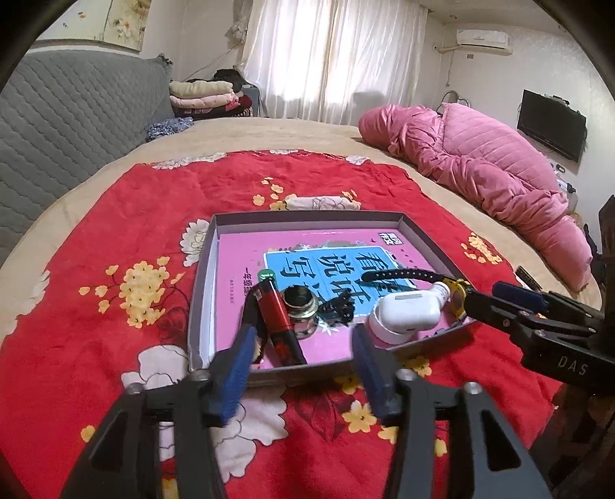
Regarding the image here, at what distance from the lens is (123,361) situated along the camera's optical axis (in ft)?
0.474

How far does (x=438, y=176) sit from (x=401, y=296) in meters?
0.734

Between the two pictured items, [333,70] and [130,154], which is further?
[333,70]

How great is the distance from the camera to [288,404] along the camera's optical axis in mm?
164

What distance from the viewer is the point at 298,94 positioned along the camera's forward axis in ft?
7.034

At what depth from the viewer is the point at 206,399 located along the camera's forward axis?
0.066 m

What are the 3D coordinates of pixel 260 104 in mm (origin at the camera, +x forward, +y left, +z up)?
(2161, 505, 1848)

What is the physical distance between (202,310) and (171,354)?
0.050m

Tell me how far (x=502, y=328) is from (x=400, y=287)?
0.495ft

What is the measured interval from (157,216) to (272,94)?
2592mm

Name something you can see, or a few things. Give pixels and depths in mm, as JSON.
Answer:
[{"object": "white earbud case", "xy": [406, 313], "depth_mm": 193}, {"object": "brass lamp socket", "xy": [302, 305], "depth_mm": 190}, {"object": "shallow grey box", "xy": [200, 303], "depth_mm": 198}, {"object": "pink quilt", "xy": [481, 169], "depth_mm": 585}, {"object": "red lighter", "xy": [279, 319], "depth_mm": 179}]

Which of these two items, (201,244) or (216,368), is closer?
(216,368)

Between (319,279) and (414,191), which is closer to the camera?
(319,279)

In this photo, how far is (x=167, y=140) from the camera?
0.808 metres

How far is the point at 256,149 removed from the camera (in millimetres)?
689

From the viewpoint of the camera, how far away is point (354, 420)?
15.8 cm

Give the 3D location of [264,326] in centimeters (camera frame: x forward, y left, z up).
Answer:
(18.5, 3.2, -4.7)

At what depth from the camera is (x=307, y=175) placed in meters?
0.503
